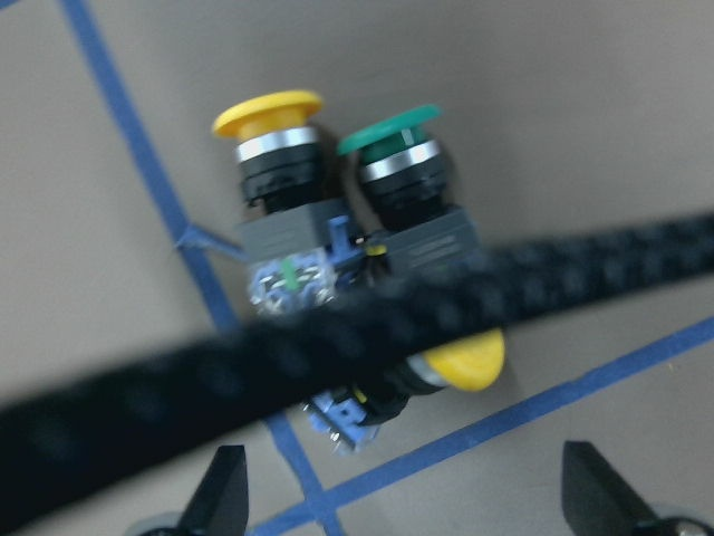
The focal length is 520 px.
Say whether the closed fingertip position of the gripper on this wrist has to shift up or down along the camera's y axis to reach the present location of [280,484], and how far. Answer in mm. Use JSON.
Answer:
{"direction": "down", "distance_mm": 36}

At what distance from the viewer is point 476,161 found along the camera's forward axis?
0.21 metres

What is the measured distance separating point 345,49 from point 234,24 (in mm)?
44

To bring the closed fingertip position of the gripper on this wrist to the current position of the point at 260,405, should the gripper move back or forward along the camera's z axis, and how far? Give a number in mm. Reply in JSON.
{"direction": "forward", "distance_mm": 22}

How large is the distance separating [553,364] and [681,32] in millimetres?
141

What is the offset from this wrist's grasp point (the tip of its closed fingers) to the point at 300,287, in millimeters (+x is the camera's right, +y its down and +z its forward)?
(-33, -51, 18)

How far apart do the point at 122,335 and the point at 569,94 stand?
0.679 ft

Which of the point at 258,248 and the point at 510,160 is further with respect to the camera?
the point at 510,160

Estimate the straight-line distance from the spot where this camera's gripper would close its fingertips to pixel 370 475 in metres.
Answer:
0.07

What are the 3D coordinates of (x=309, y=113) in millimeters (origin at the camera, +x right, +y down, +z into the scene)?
(-18, -56, 185)

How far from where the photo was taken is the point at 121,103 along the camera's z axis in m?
0.20

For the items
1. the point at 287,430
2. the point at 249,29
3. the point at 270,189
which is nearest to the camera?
the point at 270,189

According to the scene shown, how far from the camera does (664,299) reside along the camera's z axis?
0.22 metres

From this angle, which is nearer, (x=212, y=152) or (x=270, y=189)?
(x=270, y=189)

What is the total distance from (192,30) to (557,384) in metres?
0.21

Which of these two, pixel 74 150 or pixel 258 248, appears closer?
pixel 258 248

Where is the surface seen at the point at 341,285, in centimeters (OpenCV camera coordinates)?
(-0.6, 0.5, 17.9)

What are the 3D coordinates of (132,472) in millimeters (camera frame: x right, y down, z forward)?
(-75, 67, 171)

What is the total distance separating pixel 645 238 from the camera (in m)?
0.21

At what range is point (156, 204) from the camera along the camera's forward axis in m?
0.21

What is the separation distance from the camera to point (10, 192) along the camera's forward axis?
208mm

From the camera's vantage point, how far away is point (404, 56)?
0.20m

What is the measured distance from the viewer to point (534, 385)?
0.22 meters

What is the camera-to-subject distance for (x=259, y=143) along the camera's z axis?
0.572 feet

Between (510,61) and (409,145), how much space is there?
62 mm

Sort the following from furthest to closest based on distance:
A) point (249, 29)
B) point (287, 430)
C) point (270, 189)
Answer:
1. point (287, 430)
2. point (249, 29)
3. point (270, 189)

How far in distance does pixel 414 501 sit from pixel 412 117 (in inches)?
6.40
